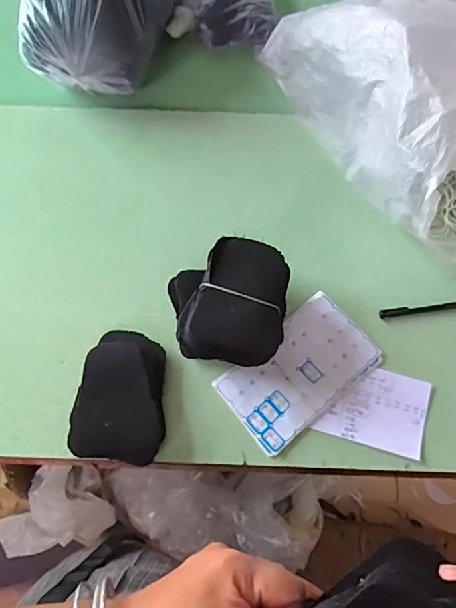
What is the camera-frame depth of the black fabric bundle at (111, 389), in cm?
60.3
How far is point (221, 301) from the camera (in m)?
0.549
